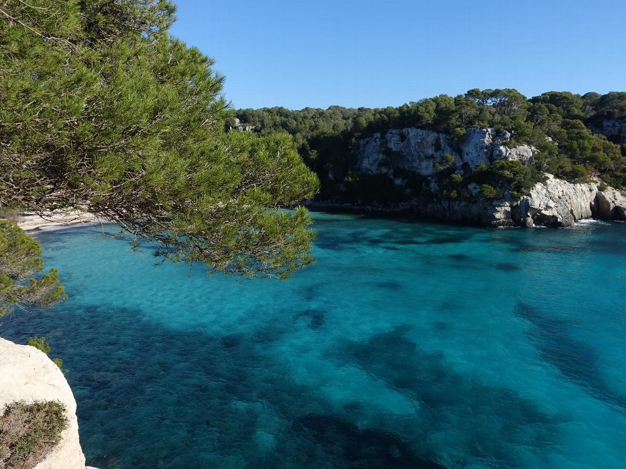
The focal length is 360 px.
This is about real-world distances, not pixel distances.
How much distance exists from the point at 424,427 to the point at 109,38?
11.4 meters

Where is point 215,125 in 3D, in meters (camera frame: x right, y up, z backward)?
(-1.96, 2.18, -7.25)

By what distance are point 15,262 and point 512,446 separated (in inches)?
533

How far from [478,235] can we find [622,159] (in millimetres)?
21640

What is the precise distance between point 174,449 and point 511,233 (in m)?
33.8

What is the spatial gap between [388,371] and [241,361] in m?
5.18

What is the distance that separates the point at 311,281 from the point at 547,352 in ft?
39.6

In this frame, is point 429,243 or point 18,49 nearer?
point 18,49

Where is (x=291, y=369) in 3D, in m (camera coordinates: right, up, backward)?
(-0.76, -4.67, -12.51)

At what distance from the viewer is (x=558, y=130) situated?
138 ft

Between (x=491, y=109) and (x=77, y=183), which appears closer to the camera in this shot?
(x=77, y=183)

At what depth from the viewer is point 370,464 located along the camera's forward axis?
8.34 metres

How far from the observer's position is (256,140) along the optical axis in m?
7.54

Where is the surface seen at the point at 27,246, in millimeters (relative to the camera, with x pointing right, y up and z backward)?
(-7674, -323, -9765)

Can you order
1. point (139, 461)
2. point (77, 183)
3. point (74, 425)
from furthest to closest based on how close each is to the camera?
point (139, 461), point (74, 425), point (77, 183)

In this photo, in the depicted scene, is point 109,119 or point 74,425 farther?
point 74,425

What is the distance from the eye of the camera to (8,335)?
1369cm

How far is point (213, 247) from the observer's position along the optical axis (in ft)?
23.2

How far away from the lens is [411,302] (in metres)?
18.5

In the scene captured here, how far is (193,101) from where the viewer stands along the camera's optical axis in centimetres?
677

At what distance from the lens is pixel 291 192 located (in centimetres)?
755

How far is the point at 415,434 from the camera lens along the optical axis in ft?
30.9

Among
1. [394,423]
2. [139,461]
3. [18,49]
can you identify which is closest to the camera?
[18,49]
